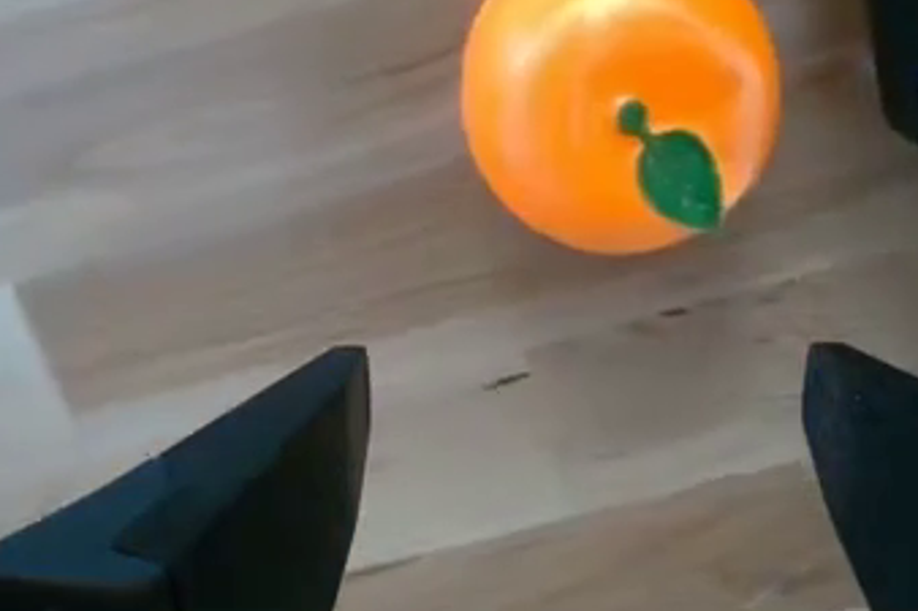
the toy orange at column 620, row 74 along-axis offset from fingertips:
3.8 centimeters
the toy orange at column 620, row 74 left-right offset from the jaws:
Right: 0.6 centimeters
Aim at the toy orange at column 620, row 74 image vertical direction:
Up
